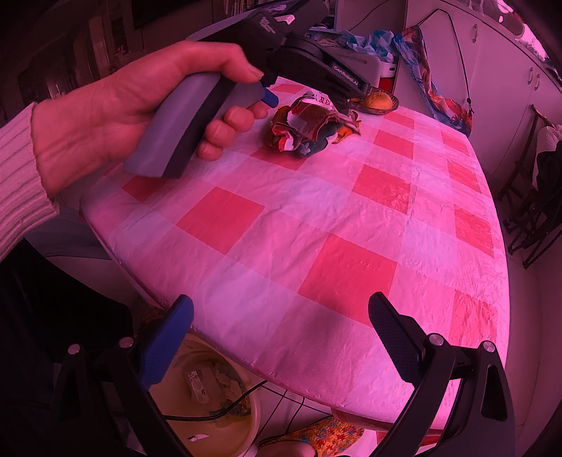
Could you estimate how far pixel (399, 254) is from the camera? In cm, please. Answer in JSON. {"result_cm": 15.0}
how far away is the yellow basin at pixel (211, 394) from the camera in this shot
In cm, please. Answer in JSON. {"result_cm": 35.0}
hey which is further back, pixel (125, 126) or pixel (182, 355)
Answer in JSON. {"result": "pixel (182, 355)"}
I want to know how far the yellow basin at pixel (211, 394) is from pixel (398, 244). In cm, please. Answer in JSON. {"result_cm": 45.2}
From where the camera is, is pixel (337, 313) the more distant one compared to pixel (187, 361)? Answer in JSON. {"result": false}
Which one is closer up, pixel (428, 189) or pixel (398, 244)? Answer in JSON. {"result": "pixel (398, 244)"}
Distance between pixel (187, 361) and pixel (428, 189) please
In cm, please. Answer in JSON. {"result_cm": 52.6}
